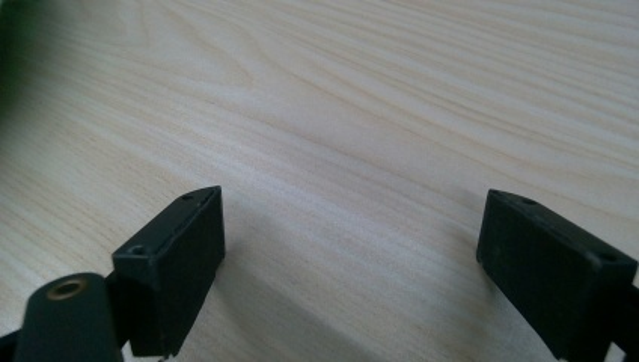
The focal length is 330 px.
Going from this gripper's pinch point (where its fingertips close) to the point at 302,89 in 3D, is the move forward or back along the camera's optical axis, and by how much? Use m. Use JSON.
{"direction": "forward", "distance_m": 0.025}

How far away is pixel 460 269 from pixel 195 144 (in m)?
0.102

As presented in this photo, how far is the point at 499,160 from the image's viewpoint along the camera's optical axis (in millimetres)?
121

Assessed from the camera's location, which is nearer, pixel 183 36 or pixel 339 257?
pixel 339 257

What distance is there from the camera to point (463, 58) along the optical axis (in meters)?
0.147

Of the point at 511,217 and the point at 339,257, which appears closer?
the point at 511,217

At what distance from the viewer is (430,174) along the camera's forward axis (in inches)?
4.64

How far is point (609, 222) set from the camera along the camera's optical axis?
109 millimetres

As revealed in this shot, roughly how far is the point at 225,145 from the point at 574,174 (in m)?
0.129

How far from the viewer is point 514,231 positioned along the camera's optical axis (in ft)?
0.249

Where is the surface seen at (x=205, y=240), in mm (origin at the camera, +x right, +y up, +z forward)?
(-27, -14, 77)

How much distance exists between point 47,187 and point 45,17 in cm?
10.1

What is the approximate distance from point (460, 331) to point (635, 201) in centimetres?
8.0

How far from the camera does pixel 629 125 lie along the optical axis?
128 millimetres

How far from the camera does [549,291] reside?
6.7 cm

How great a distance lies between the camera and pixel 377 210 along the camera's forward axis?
111 mm

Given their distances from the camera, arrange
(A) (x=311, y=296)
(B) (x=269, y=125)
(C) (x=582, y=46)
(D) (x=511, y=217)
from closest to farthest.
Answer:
1. (D) (x=511, y=217)
2. (A) (x=311, y=296)
3. (B) (x=269, y=125)
4. (C) (x=582, y=46)

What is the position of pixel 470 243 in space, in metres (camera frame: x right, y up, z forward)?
(0.049, -0.020, 0.105)

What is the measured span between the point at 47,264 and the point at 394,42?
158mm

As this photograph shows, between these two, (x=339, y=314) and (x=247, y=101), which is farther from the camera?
(x=247, y=101)

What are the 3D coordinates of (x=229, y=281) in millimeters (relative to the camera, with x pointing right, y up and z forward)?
(-27, -31, 100)

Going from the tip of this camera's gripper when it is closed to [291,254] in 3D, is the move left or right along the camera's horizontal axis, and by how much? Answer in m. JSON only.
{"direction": "left", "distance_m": 0.017}

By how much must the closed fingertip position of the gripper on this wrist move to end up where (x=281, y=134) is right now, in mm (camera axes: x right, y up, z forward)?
(-23, 24, 13)

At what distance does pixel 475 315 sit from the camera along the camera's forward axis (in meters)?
0.095

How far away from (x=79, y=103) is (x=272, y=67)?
80 millimetres

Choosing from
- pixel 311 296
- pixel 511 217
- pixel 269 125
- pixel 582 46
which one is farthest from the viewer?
pixel 582 46

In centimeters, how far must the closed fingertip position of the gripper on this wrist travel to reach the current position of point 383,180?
1.6
